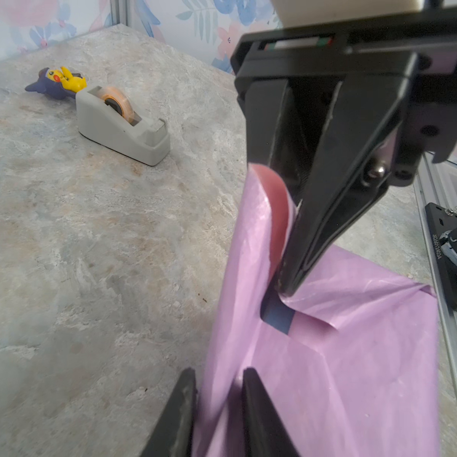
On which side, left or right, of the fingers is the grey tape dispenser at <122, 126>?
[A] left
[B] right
[A]
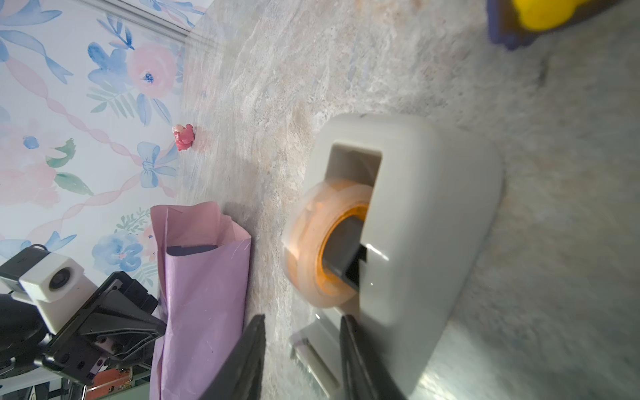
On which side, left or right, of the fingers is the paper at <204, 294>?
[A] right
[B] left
[B]
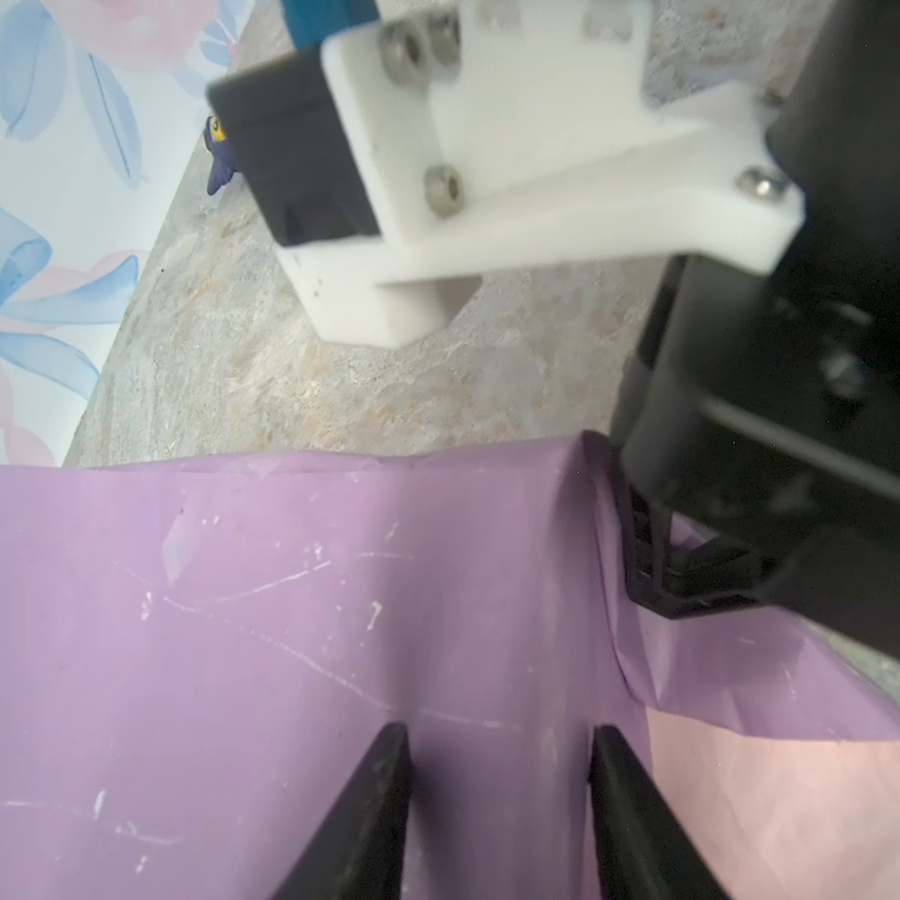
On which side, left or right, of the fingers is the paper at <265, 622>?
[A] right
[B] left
[B]
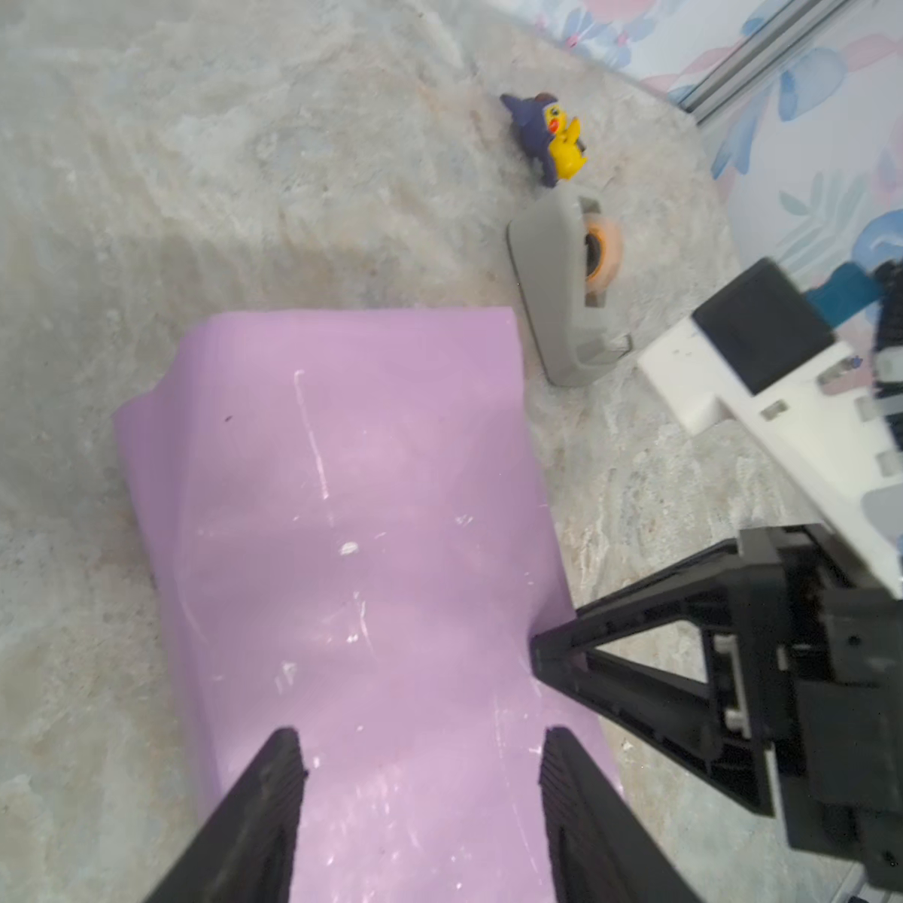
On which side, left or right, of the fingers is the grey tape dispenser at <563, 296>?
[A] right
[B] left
[A]
